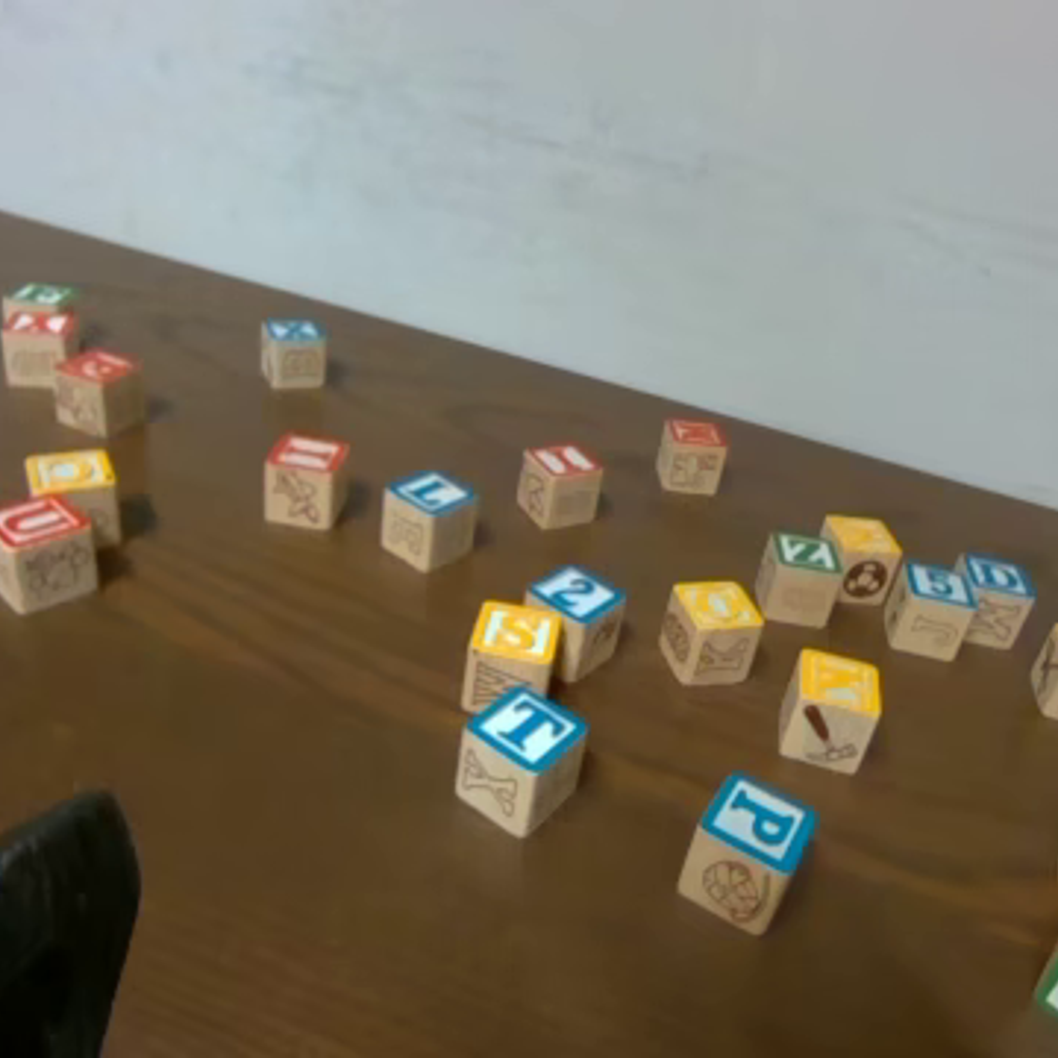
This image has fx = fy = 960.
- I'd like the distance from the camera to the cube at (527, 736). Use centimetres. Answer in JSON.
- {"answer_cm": 30.1}
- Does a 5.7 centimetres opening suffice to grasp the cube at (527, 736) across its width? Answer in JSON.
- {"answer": true}
